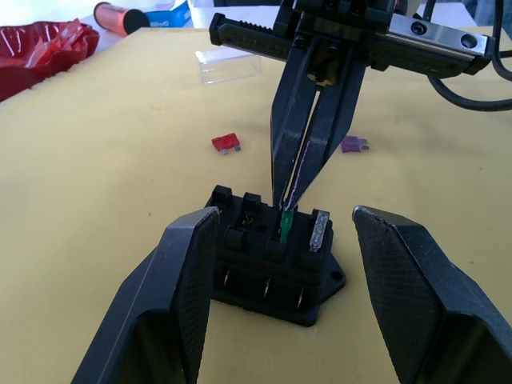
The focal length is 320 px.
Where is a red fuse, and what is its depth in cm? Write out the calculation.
Location: (228, 142)
Edges: (215, 147), (239, 141)
Apparent size = √((239 - 215)² + (147 - 141)²) = 25 px
Physical size ≈ 1.8 cm
Depth = focal length · physical size / apparent size = 320 · 1.8 / 25 = 23.0 cm
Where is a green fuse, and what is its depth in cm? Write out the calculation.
Location: (286, 219)
Edges: (282, 243), (288, 211)
Apparent size = √((288 - 282)² + (243 - 211)²) = 33 px
Physical size ≈ 1.4 cm
Depth = focal length · physical size / apparent size = 320 · 1.4 / 33 = 13.6 cm
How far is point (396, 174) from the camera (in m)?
0.201
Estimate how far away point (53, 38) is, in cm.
49.5
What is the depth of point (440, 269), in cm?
6.3
